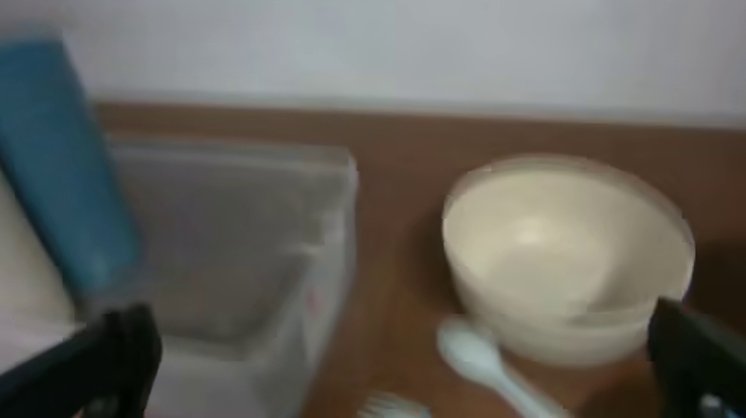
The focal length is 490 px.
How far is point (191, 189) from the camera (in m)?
0.43
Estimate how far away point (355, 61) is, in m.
0.67
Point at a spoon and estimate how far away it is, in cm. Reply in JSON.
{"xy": [466, 348], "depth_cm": 33.1}
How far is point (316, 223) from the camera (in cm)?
41.7
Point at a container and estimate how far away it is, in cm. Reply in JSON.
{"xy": [566, 237], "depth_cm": 41.6}
